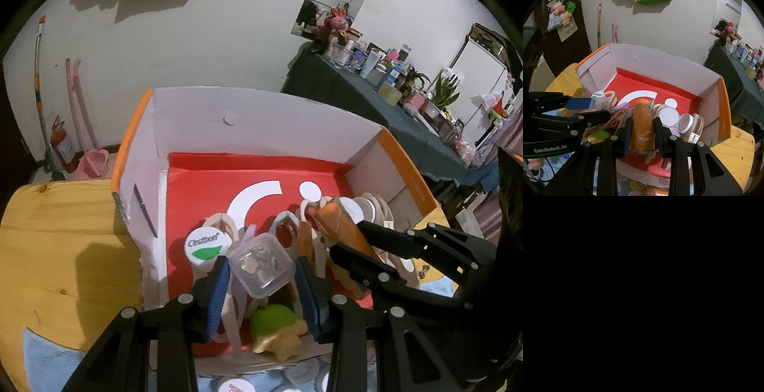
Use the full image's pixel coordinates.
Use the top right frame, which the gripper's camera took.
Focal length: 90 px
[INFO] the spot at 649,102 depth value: 13.1cm
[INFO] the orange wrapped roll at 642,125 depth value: 10.9cm
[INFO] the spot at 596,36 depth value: 110.0cm
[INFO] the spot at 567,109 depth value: 21.2cm
